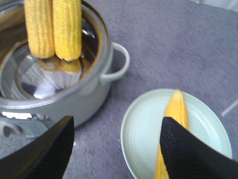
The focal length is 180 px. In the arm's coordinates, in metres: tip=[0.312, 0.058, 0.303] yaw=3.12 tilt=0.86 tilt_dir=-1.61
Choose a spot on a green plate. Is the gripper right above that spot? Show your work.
Green plate: pixel (141, 123)
Where the gripper would land: (113, 165)
Error right in the image ~ 0.054 m
Error up in the image ~ 0.075 m
Image right, in the arm's axes = (cos(yaw), sin(yaw)) = (cos(3.12), sin(3.12)) = (-1.000, 0.022)
Image up, in the arm's axes = (-sin(yaw), cos(yaw)) = (-0.022, -1.000)
Move = error right * image right + error up * image up = 0.054 * (-1.000, 0.022) + 0.075 * (-0.022, -1.000) = (-0.056, -0.074) m
Goal = tip + move = (0.312, 0.058) + (-0.056, -0.074) = (0.256, -0.016) m
Length of the move = sqrt((-0.056)**2 + (-0.074)**2) = 0.093 m
Lined up (within 0.02 m)? 0.093 >= 0.02, so no
